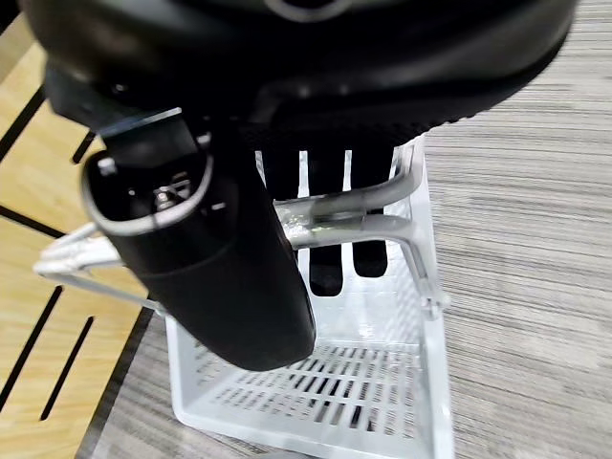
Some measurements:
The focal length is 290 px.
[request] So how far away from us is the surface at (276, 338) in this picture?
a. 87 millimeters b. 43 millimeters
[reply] a
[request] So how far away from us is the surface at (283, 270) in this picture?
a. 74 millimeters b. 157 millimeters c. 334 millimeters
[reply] a
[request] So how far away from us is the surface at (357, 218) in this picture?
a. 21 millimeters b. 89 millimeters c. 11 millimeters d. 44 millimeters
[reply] b
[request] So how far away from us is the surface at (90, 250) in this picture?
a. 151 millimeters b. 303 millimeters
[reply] a
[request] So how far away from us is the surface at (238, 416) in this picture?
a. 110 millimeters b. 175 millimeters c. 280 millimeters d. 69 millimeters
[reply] c
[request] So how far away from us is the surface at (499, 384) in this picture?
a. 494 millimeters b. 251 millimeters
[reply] a
